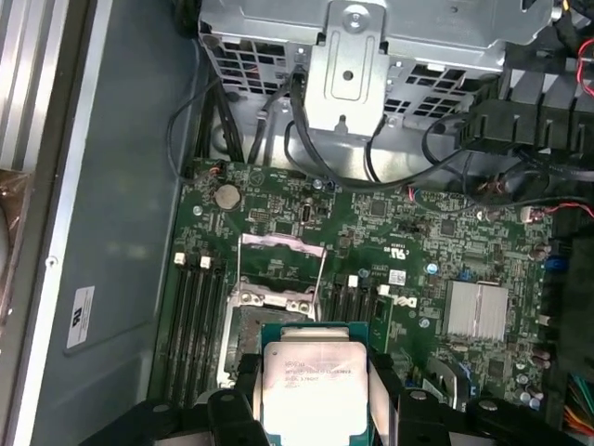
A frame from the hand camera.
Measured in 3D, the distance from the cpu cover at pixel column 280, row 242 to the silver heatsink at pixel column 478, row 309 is 0.163 m.
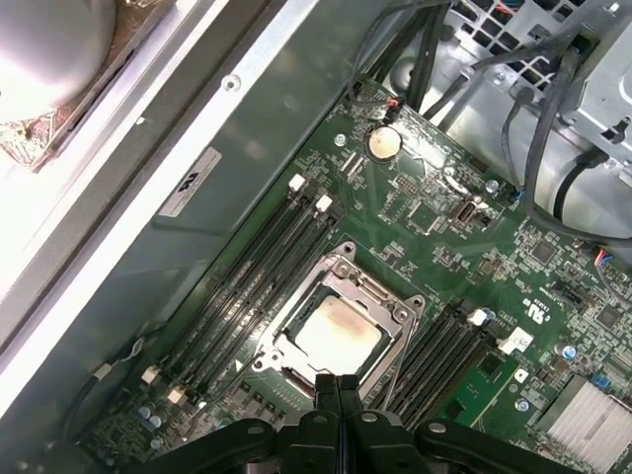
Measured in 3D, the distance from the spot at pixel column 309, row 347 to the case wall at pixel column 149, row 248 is 0.127 m.
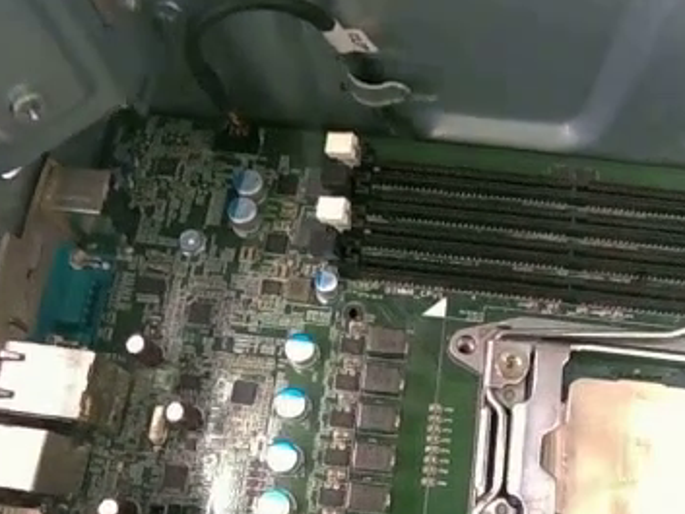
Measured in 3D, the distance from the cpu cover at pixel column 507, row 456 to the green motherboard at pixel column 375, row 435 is 0.035 m.
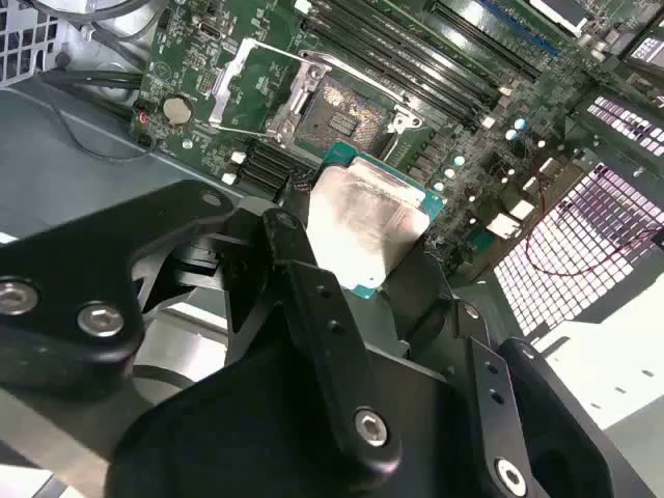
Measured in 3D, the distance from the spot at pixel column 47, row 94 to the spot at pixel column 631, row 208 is 0.405 m.
